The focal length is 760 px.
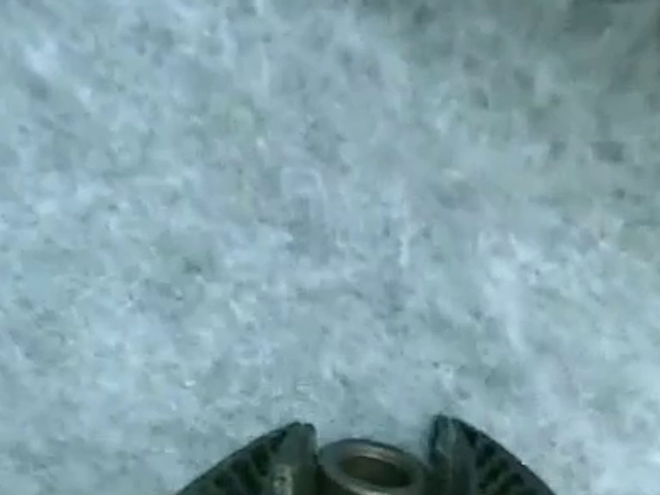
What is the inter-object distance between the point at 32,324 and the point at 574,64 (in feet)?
0.299

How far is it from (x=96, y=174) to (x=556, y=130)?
6.9 cm

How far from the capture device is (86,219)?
0.390ft

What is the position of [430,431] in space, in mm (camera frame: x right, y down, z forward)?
(16, 29, 119)

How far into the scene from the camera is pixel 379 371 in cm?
11.8

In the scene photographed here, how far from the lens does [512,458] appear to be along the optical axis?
0.348 feet

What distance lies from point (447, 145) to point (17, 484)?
88 mm

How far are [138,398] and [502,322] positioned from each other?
5.9cm

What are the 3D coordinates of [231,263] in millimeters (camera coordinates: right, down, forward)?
(-15, 3, 118)

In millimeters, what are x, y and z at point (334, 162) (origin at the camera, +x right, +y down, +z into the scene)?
(1, -13, 115)

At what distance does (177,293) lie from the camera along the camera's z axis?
0.392 feet

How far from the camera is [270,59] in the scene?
11.3cm

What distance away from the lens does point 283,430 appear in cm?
11.8

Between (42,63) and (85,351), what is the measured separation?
0.143 feet

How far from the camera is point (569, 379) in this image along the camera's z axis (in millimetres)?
116

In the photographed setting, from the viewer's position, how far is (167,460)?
0.124 metres

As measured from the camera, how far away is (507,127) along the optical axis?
0.112m
